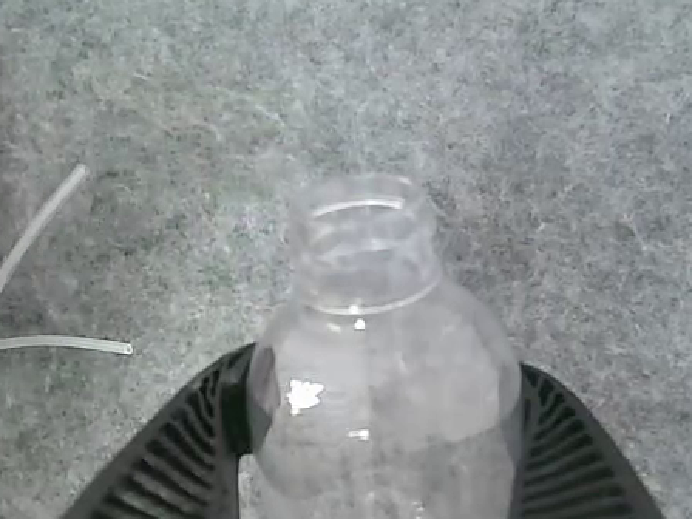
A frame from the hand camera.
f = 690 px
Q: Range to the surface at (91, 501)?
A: 93 mm.
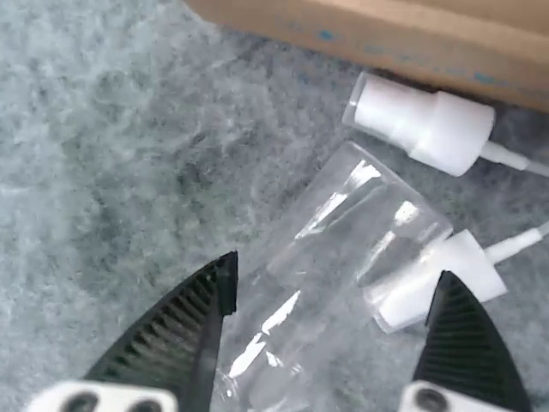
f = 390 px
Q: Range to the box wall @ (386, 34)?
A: 95 mm.
